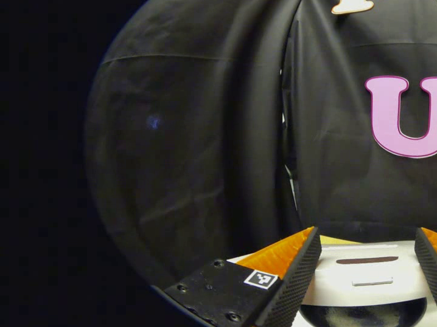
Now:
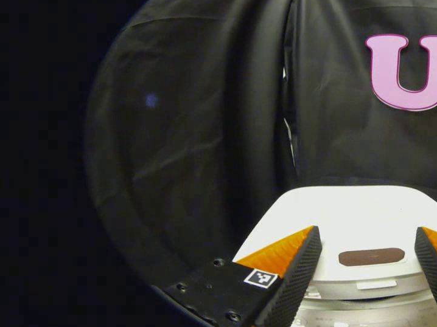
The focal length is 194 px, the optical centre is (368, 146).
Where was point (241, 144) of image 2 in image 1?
[243, 189]
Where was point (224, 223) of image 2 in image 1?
hidden
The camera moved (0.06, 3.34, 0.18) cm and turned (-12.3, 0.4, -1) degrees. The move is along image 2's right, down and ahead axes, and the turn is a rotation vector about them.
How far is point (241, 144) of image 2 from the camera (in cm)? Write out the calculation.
Match in image 1: (243, 189)
Lens distortion: too large to triangulate
Depth ≈ 44.5 cm
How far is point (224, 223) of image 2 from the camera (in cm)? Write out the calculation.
Match in image 1: hidden, so can't triangulate
Depth ≈ 37.7 cm
